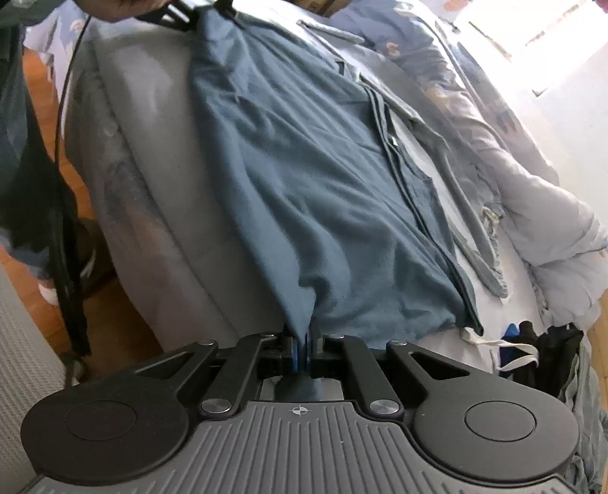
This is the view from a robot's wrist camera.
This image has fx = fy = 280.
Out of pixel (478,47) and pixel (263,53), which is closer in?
pixel (263,53)

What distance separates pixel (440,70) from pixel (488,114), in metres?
about 0.258 meters

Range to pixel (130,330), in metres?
about 0.525 meters

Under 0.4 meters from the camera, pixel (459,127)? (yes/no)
no

